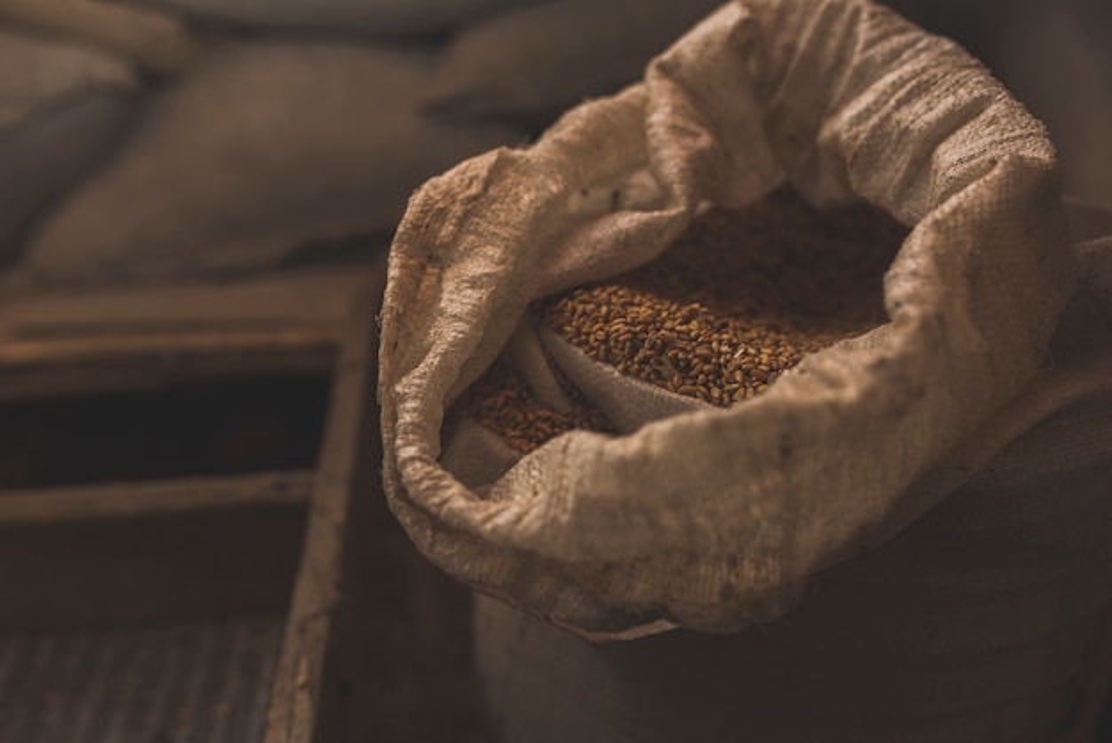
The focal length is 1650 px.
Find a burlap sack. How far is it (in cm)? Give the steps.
Pixel: (256, 164)
Edges: (25, 256), (516, 132)
Apparent span = sqrt((516 - 25)^2 + (256 - 132)^2) = 506 px
Physical span ≈ 60.0 cm
Distance from the camera = focal length * physical span / apparent span = 1650 * 60.0 / 506 = 195.7 cm
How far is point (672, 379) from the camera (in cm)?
120.3
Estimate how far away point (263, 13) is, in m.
1.98
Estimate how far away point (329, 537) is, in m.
1.52
